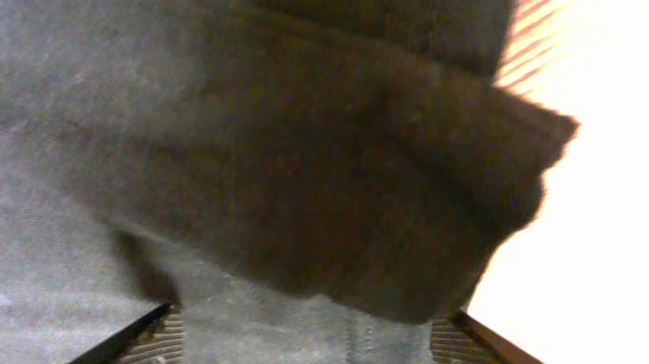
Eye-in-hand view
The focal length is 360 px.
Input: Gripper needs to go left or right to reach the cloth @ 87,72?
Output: left
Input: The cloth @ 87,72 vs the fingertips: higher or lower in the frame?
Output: higher
